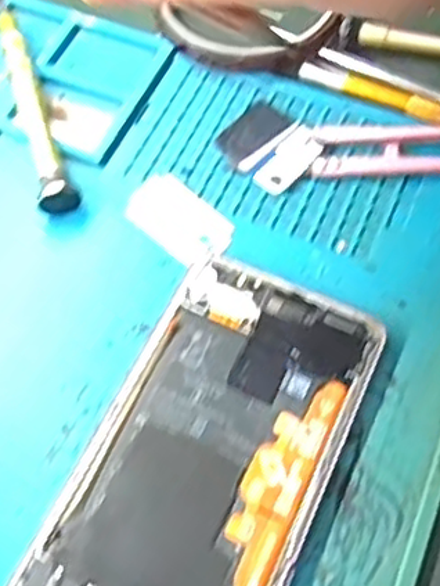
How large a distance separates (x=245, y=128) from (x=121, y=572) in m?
0.170

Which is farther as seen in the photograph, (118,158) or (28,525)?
(118,158)

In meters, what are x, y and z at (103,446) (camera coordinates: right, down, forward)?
(-0.037, 0.048, 0.267)

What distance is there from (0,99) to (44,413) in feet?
0.447

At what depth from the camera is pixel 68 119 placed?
0.335 metres

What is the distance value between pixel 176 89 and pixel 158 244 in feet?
0.249

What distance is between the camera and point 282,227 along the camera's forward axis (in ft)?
1.003

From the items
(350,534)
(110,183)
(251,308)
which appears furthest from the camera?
(110,183)

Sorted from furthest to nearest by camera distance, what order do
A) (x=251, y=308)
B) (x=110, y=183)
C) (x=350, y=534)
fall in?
(x=110, y=183) > (x=251, y=308) > (x=350, y=534)

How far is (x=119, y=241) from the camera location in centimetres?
30.7

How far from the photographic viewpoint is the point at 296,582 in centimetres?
25.0

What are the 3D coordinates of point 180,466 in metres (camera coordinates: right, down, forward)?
(-0.012, 0.053, 0.263)

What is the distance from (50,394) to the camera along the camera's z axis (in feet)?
0.927

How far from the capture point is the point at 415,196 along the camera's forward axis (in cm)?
31.0

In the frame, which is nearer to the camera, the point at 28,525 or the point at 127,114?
the point at 28,525

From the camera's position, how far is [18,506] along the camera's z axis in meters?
0.264

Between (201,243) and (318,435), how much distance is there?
0.277 feet

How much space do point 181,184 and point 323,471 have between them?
0.123 m

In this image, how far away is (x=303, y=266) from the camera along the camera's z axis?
29.8cm

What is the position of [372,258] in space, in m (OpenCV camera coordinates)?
(0.056, -0.013, 0.297)

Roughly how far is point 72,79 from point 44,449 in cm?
15.7

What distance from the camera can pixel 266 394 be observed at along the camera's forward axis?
0.269m

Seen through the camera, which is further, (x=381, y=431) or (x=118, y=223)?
(x=118, y=223)
